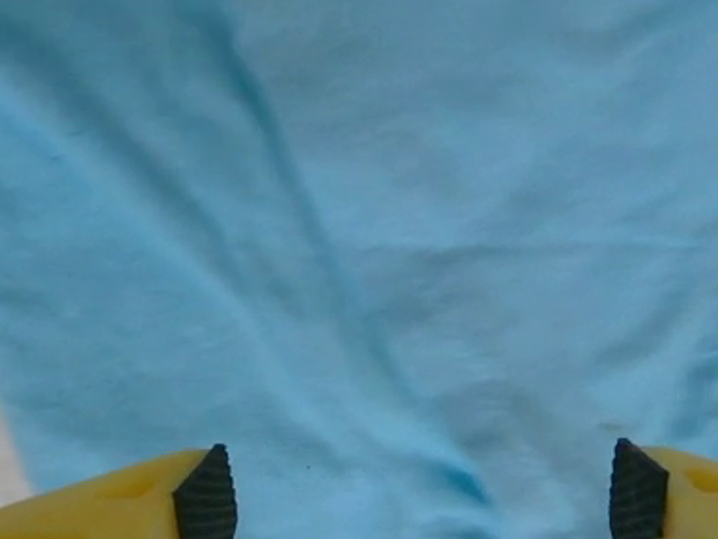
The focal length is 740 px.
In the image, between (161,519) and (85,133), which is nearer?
(161,519)

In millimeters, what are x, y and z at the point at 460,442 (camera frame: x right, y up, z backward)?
(27, -45, -197)

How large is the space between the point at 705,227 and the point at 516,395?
7.2cm

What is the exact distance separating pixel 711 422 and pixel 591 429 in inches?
1.67

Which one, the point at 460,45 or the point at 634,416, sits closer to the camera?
the point at 460,45

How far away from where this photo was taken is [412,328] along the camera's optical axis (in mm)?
185

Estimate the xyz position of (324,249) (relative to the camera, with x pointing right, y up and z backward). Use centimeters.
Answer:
(-0.8, 0.5, -17.4)

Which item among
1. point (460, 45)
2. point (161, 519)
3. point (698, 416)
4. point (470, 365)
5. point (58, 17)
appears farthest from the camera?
point (698, 416)

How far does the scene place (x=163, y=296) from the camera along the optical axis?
16.7 cm

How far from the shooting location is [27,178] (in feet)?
0.504

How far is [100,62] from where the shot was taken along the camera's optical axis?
0.151 metres

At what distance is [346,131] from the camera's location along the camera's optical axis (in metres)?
0.168

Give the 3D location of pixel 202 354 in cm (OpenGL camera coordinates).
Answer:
(-3.5, -1.9, -17.3)

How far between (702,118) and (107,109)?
151mm

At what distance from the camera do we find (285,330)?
0.176 m

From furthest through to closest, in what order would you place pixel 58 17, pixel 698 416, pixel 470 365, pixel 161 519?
pixel 698 416 → pixel 470 365 → pixel 58 17 → pixel 161 519

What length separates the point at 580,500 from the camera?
21.2 cm

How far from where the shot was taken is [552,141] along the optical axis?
0.599 feet

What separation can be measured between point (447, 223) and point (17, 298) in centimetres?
9.7

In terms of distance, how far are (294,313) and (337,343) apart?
0.044 ft

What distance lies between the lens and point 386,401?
0.188m

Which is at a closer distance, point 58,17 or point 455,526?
point 58,17

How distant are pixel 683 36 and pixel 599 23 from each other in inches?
1.04
